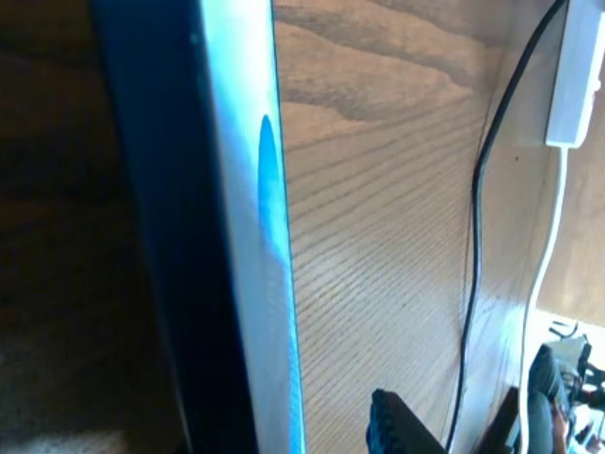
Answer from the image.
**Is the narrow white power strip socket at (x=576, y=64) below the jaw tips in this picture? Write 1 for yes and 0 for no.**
0

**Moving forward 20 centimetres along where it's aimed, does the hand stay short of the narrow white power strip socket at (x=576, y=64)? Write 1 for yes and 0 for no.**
1

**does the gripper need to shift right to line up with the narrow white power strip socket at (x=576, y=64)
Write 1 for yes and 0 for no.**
1

